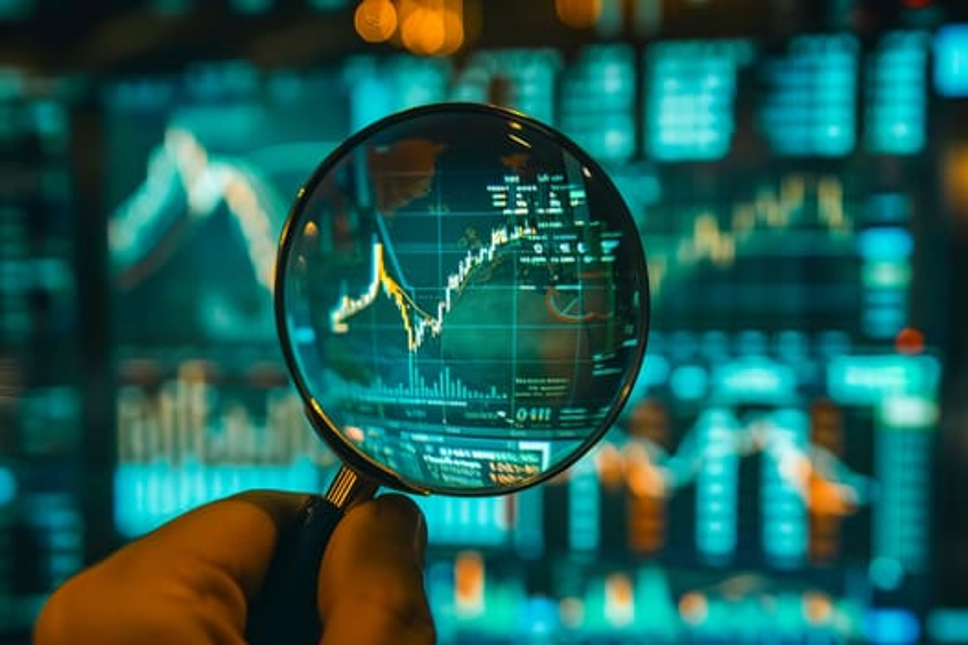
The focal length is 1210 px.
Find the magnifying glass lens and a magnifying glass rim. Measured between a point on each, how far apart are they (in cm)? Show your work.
Magnifying glass lens: pixel (461, 299), depth ≈ 23.1 cm
Magnifying glass rim: pixel (292, 360), depth ≈ 23.4 cm
Difference across the image ≈ 3.5 cm
Depth difference = 23.4 − 23.1 = 0.3 cm
Straight-line distance = √(difference across the image² + depth difference²) = √(3.5² + 0.3²) = 3.5 cm
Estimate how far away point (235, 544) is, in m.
0.232
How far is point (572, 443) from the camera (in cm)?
23.5
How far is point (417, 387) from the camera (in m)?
0.233
